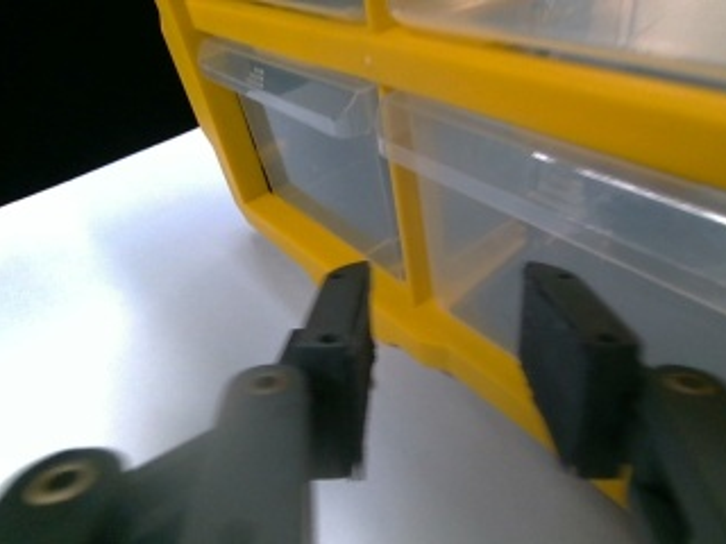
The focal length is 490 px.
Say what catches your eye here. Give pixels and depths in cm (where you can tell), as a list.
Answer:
- yellow divider [416,259]: 16.8 cm
- bottom-middle drawer [652,259]

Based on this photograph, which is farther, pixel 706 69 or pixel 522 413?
pixel 522 413

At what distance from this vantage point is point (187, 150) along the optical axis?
1.255 ft

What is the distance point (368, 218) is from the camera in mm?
191

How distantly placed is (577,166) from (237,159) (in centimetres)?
19.0

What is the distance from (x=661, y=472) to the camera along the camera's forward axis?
0.197ft

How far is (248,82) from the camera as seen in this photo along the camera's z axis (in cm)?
17.9

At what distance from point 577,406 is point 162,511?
59 mm

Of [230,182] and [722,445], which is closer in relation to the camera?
[722,445]

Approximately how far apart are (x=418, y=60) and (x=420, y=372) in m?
0.117

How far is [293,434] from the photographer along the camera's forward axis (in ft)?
0.209

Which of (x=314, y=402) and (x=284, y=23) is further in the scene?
(x=284, y=23)

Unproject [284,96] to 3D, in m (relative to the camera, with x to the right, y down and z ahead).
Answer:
(-0.025, -0.056, 0.160)

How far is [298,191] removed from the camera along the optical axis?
9.21 inches

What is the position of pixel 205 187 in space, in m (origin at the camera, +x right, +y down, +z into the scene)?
(-0.103, -0.056, 0.334)

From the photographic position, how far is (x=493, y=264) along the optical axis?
142 mm

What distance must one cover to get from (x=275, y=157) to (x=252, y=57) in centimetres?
6.0

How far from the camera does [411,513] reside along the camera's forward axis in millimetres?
150
